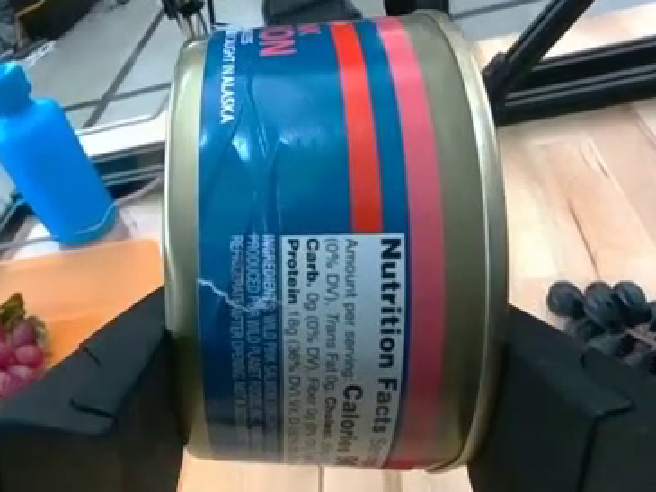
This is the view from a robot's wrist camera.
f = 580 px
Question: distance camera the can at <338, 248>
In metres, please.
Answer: approx. 0.075 metres

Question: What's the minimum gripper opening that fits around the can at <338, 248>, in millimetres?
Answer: approx. 44 millimetres

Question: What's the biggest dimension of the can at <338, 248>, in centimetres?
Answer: approx. 6.7 centimetres

